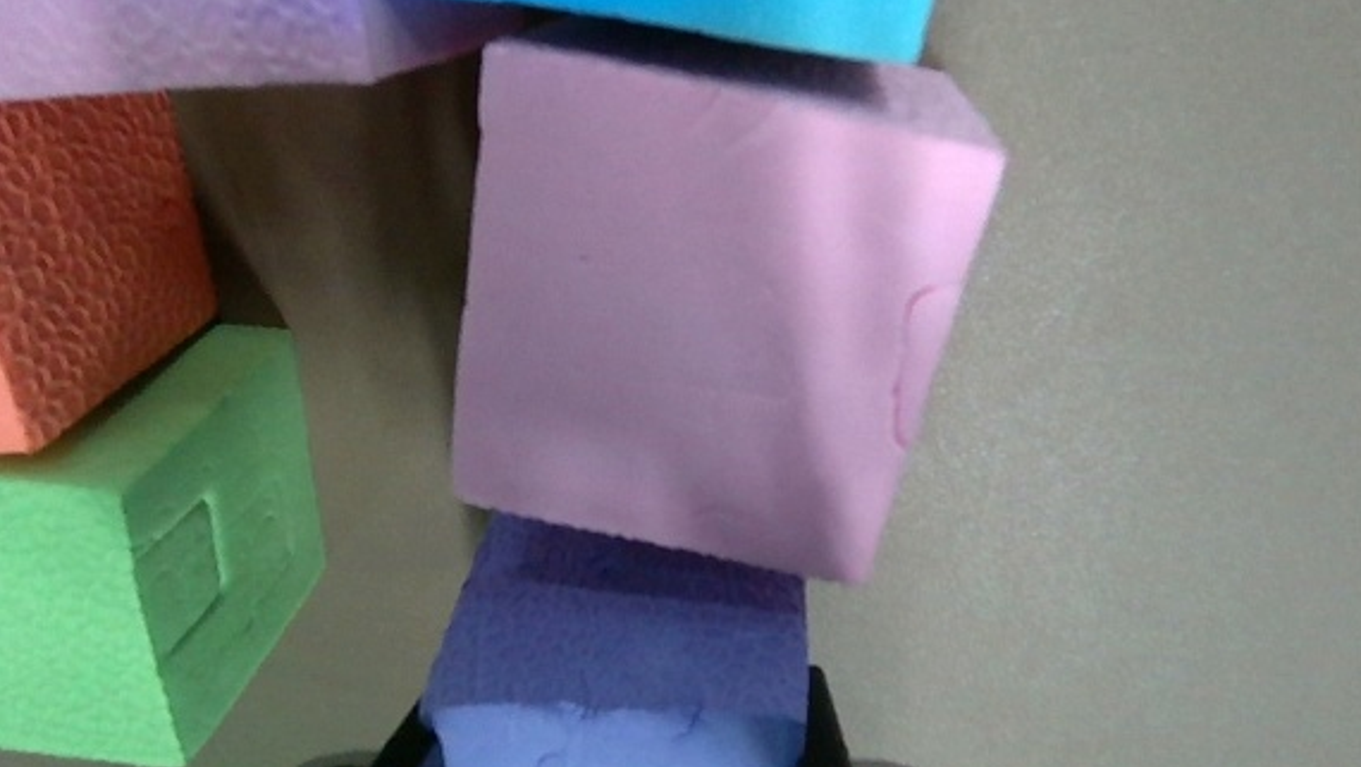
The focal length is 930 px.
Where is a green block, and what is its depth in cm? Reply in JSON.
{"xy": [113, 577], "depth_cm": 14.6}
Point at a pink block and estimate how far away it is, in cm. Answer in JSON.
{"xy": [727, 235], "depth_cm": 10.8}
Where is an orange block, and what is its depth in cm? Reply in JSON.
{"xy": [65, 273], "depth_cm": 14.2}
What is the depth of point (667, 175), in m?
0.106
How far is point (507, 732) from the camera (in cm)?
12.6
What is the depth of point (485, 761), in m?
0.128
